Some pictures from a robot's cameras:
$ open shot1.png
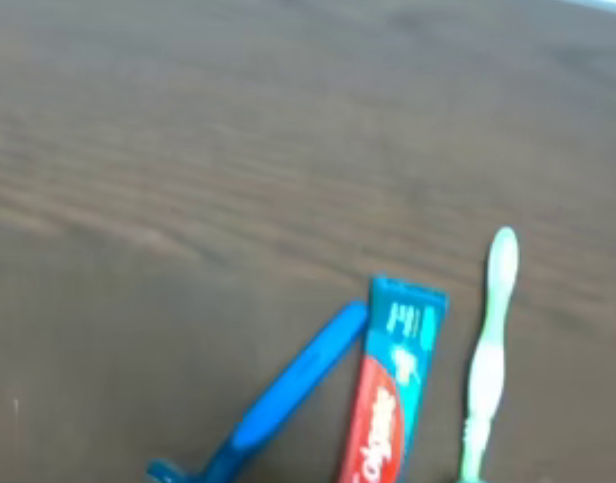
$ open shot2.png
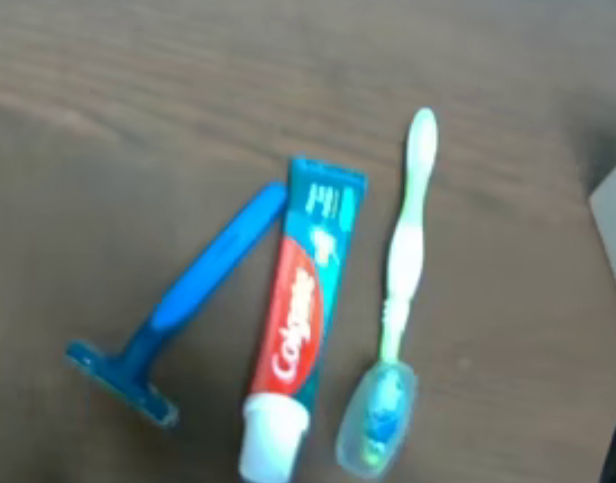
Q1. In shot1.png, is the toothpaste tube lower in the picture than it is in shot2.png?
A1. yes

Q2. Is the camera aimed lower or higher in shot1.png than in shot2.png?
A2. higher

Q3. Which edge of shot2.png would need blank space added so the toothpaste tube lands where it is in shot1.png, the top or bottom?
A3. top

